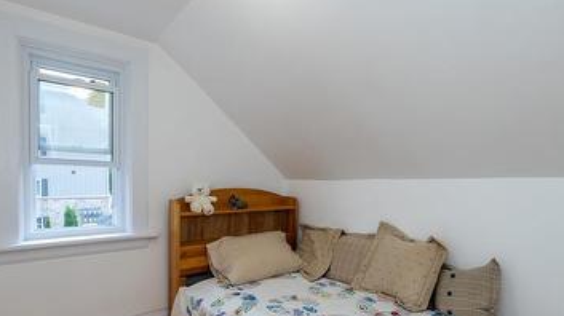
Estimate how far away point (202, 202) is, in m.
2.539
